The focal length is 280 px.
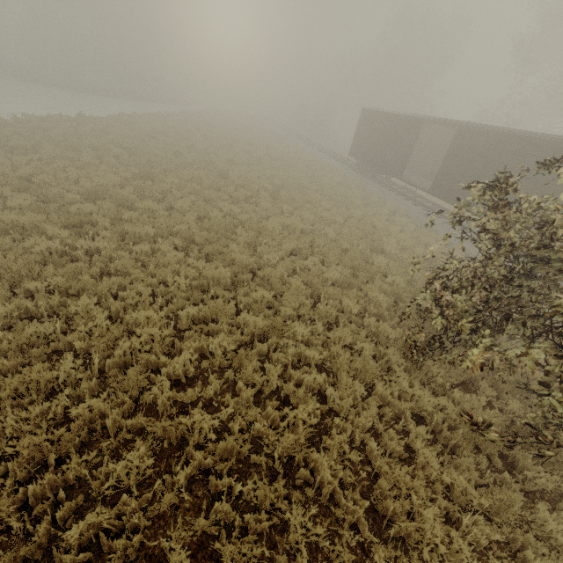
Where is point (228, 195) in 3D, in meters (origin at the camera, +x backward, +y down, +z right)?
(-14.41, -4.39, -2.72)

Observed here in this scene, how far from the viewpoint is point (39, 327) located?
5254 millimetres

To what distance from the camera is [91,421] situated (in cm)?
439

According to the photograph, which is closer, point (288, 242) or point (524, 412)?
point (524, 412)

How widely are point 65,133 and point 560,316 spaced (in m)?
25.3

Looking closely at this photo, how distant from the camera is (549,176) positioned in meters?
11.2

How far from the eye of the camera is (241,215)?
38.1 feet

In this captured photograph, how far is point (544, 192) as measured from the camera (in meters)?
11.4

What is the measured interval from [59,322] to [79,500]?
3.52 meters

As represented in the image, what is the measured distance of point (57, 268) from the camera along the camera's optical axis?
6.84m

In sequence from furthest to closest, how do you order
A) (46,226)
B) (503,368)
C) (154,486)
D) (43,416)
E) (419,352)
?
(46,226) → (419,352) → (503,368) → (43,416) → (154,486)

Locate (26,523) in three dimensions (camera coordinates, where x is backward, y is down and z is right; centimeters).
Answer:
(-321, 276, -290)

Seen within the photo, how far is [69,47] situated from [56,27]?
9.15ft

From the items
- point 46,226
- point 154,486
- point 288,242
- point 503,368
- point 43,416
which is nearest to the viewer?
point 154,486

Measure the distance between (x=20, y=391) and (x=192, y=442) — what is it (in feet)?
9.05

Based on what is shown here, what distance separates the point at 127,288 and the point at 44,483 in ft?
13.6

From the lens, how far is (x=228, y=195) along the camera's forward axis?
14.4m

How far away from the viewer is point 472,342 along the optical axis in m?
5.85

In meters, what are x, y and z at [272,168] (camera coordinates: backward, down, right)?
(-21.84, -8.77, -0.72)

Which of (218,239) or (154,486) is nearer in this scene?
(154,486)

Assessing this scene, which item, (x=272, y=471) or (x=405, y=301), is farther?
(x=405, y=301)
